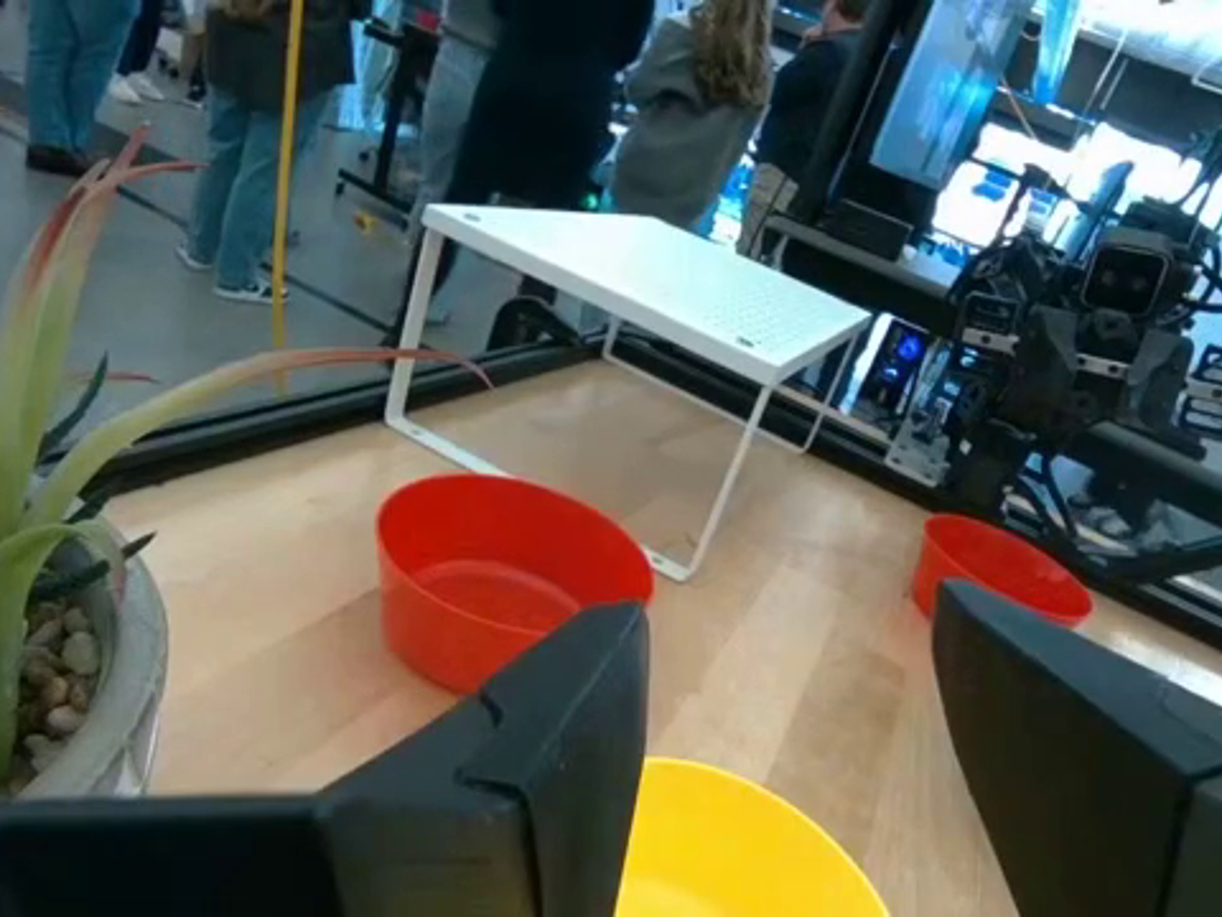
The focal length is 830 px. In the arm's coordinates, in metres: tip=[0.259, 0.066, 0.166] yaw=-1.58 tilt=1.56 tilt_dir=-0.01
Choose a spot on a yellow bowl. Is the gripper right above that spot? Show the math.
Yellow bowl: at (739, 841)
Going straight down, the gripper lands: below the picture
Gap right in the picture ~ 0.052 m
Gap up in the picture ~ 0.109 m
Picture right, in the arm's axes = (cos(yaw), sin(yaw)) = (cos(-1.58), sin(-1.58)) = (-0.009, -1.000)
Picture up, in the arm's axes = (-sin(yaw), cos(yaw)) = (1.000, -0.009)
Move = gap right * picture right + gap up * picture up = 0.052 * (-0.009, -1.000) + 0.109 * (1.000, -0.009) = (0.109, -0.053) m
Goal = tip + move = (0.259, 0.066) + (0.109, -0.053) = (0.368, 0.013) m
Length of the move = sqrt(0.109**2 + (-0.053)**2) = 0.121 m
Lined up (within 0.02 m)? 0.121 >= 0.02, so no
